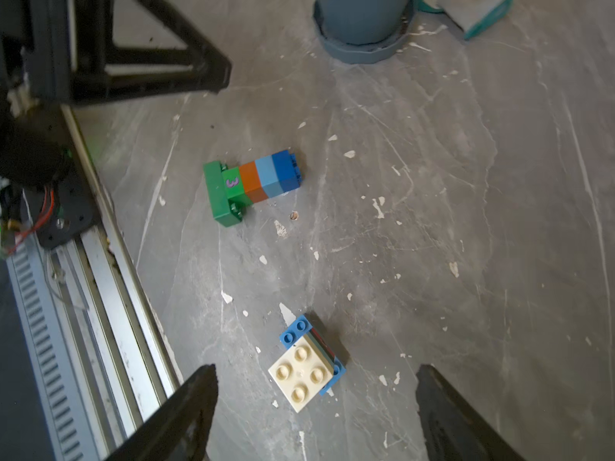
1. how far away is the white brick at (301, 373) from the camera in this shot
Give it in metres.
0.171 meters.
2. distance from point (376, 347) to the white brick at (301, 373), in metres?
0.118 meters.
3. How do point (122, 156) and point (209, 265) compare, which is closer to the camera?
Point (209, 265).
